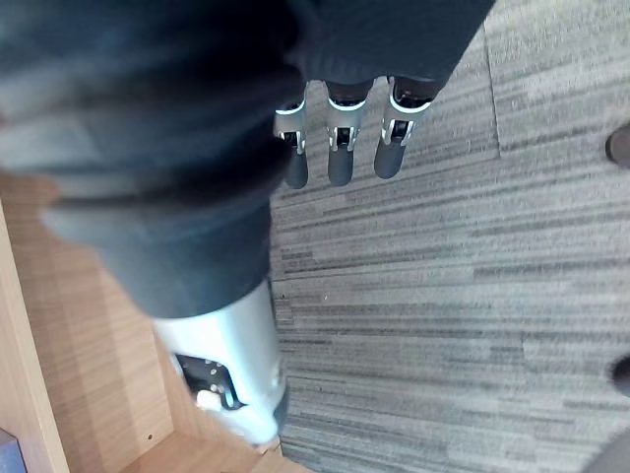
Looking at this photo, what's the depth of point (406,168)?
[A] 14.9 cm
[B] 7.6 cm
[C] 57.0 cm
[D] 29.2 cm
[C]
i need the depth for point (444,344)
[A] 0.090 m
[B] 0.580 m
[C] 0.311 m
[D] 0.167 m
[B]
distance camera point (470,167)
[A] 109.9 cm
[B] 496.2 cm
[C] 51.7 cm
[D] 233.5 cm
[C]
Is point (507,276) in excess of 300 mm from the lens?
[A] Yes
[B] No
[A]
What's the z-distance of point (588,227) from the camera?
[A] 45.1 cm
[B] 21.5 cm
[A]
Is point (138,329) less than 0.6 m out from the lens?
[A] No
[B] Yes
[A]
